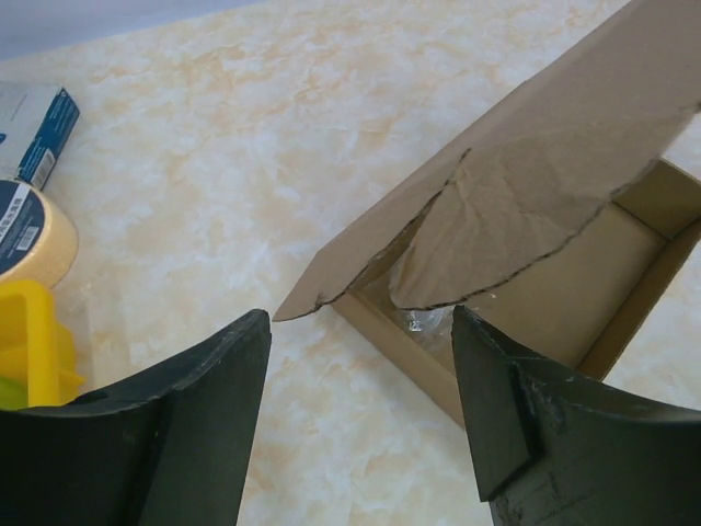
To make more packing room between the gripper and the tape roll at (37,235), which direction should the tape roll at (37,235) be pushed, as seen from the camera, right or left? left
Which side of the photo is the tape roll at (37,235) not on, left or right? right
